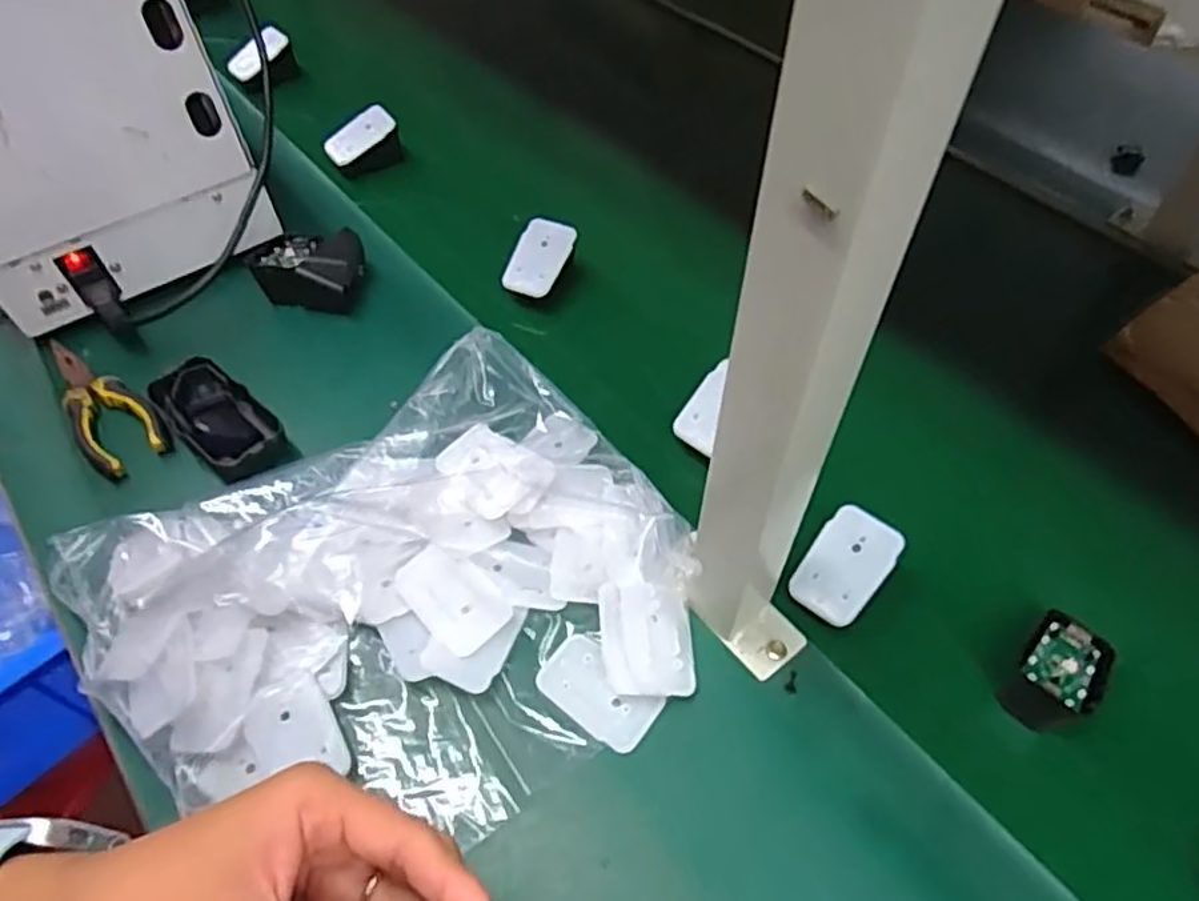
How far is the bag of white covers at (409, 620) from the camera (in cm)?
45.5
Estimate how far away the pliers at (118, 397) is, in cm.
57.6
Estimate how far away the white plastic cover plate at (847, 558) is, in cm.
47.2
